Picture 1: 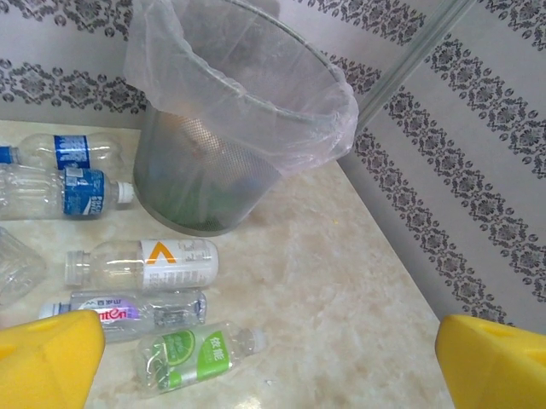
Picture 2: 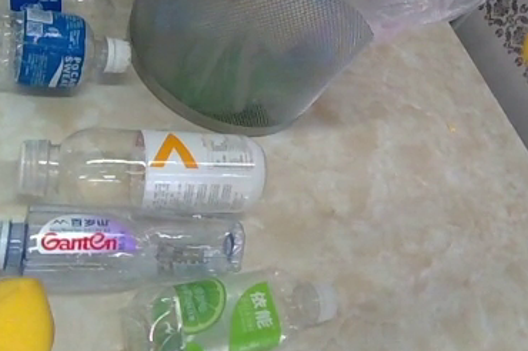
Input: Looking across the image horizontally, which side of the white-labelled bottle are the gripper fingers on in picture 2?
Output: right
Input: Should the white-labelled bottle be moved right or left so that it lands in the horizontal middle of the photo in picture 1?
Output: right
